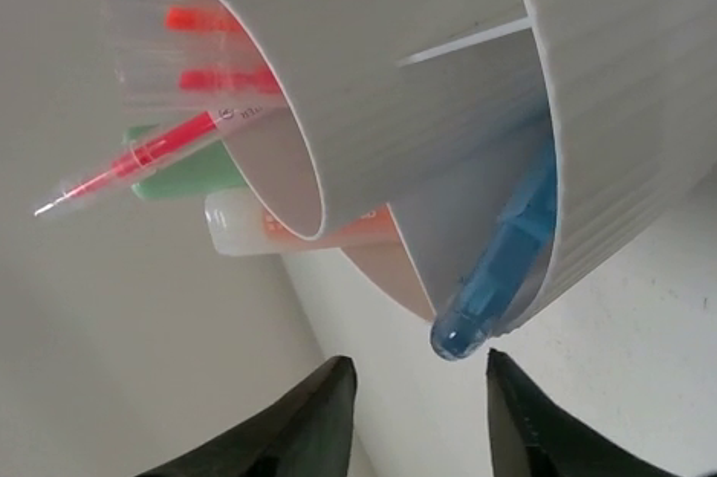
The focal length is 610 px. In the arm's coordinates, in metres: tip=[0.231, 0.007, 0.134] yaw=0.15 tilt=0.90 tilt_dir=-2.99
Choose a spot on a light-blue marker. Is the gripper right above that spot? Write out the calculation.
Light-blue marker: at (525, 222)
Going straight down, the gripper lands at: (702, 176)
Gap right in the picture ≈ -0.002 m
Gap up in the picture ≈ 0.027 m, after correcting for the viewing angle (in raw pixels, the point is below the landing spot)
Picture right, in the arm's axes = (cos(yaw), sin(yaw)) = (cos(0.15), sin(0.15)) = (0.989, 0.149)
Picture up, in the arm's axes = (-sin(yaw), cos(yaw)) = (-0.149, 0.989)
Move = gap right · picture right + gap up · picture up = -0.002 · (0.989, 0.149) + 0.027 · (-0.149, 0.989) = (-0.006, 0.026) m
Goal = tip + move = (0.231, 0.007) + (-0.006, 0.026) = (0.225, 0.033) m
Distance to move = √((-0.006)² + 0.026²) = 0.027 m
Lined up (within 0.02 m)? 0.027 ≥ 0.02, so no
